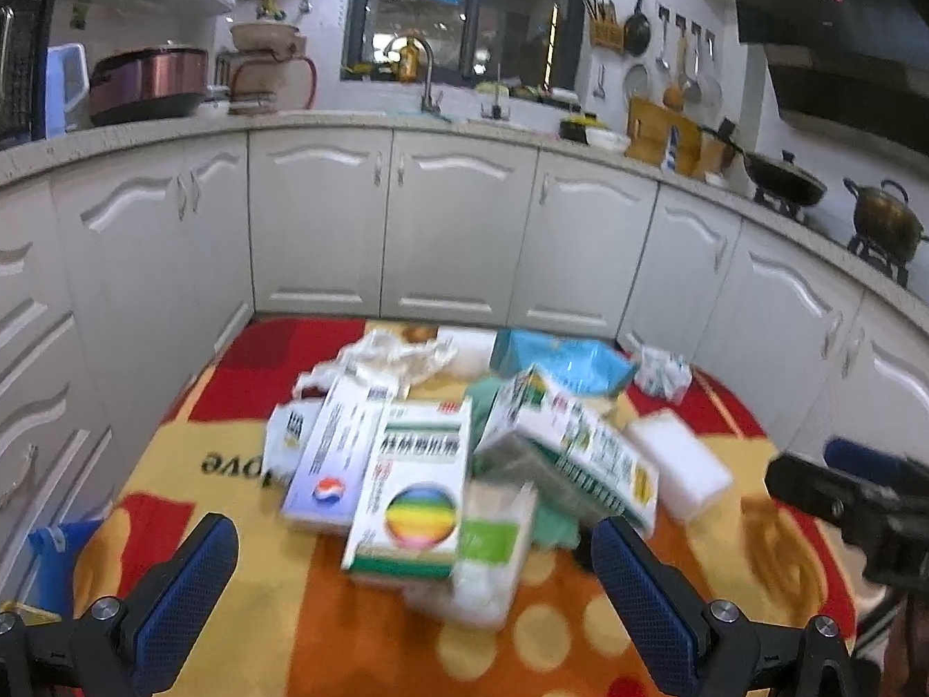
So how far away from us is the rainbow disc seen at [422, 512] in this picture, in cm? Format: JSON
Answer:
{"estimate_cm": 19.5}
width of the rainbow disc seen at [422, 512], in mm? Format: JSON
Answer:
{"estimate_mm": 33}
